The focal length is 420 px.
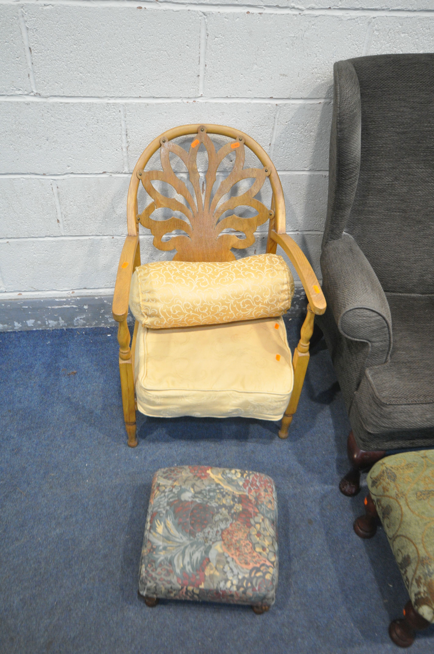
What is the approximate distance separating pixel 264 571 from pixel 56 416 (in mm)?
942

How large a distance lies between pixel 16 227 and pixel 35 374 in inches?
23.3

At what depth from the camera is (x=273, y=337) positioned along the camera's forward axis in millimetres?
1402

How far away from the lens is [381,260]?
59.9 inches

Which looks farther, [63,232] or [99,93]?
[63,232]

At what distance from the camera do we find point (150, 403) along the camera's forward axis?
1256 mm

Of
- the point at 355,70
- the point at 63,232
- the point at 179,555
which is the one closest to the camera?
the point at 179,555

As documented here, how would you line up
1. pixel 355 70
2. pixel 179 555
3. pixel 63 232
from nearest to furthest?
pixel 179 555
pixel 355 70
pixel 63 232

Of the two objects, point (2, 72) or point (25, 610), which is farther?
point (2, 72)

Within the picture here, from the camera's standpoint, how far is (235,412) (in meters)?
1.30

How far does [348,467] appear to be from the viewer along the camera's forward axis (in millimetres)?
1494

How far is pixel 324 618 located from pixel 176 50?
68.5 inches

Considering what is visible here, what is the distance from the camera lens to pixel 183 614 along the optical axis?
1.13 metres

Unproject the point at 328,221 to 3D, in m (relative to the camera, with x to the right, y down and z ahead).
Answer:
(0.38, -0.36, 1.45)

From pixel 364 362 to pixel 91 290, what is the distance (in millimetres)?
1210

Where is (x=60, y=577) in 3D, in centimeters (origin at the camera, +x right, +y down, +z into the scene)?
(-44, 70, 119)

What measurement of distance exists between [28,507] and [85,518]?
0.19m

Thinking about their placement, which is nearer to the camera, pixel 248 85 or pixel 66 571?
pixel 66 571

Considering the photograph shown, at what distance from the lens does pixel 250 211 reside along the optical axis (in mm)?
1720

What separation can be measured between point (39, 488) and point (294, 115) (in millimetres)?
1548

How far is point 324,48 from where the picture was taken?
4.62 feet

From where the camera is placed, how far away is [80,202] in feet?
5.35

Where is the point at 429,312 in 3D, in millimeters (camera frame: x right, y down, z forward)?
(741, -51, 1477)
